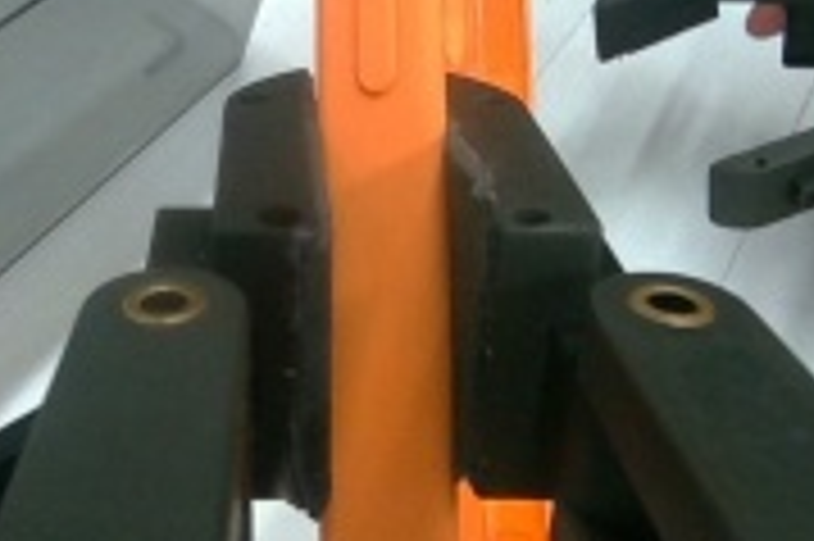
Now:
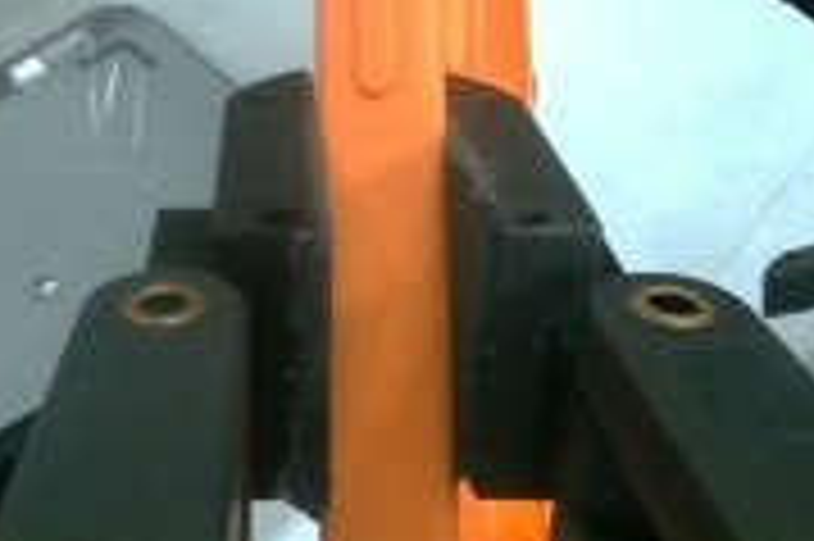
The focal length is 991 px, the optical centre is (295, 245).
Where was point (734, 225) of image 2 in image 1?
[563, 17]
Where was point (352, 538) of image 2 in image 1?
moved
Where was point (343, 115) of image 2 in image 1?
moved
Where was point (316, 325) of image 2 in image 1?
on the gripper
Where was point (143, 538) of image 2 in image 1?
on the gripper
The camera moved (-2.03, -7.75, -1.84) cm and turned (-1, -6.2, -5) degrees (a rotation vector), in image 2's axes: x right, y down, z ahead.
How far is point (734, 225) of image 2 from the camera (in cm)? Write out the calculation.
In image 1: (563, 17)
Lens distortion: small
Corrected for the turn = (563, 17) rotated by (1, 6.2, 5) degrees = (704, 20)
Parallax in y = 20 − 225 = -205 px
Pixels from centre = 20 − 245 = -225 px
Depth = (focal length × move down − pixels from centre × move ahead) / parallax = (991 × (-7.75) − (-225) × (-1.84)) / (-205) = (-7680.25 − 414) / (-205) = -8094.25 / (-205) = 39.5 cm
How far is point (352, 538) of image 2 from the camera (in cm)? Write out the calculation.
In image 1: it moved, so can't triangulate
Depth ≈ 8.8 cm
